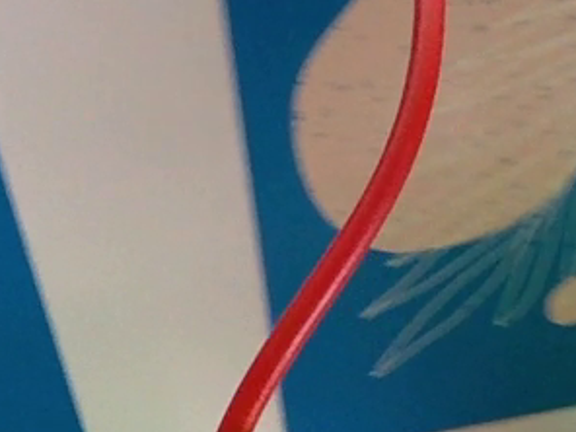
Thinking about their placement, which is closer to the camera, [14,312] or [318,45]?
[318,45]

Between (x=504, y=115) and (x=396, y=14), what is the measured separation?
0.084 metres

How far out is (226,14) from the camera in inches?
14.43

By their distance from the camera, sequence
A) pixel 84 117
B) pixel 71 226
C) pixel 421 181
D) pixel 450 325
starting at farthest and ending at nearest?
pixel 450 325, pixel 421 181, pixel 71 226, pixel 84 117

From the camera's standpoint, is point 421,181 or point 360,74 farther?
point 421,181

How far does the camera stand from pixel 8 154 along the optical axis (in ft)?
1.231

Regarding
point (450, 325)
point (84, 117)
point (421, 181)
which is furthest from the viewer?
point (450, 325)

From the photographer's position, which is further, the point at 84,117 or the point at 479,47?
the point at 479,47

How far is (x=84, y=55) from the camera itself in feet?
1.186

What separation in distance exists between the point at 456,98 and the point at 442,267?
4.03 inches

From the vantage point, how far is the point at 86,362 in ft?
1.446

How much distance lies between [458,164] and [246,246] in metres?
0.123

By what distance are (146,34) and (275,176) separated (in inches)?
3.96

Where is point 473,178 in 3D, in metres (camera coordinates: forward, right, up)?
(0.434, 0.100, 0.020)

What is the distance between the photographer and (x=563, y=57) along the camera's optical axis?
16.20 inches

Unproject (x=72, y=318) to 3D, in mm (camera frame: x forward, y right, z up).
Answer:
(425, -123, -58)

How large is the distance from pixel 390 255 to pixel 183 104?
150 mm

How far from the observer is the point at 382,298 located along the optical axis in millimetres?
460

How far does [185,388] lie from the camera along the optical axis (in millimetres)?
463

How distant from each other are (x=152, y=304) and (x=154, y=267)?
0.024 meters

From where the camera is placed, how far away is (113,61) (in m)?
0.365

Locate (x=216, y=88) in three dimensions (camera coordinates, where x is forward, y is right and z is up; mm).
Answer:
(382, -36, 63)

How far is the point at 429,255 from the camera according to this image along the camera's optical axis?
1.483ft
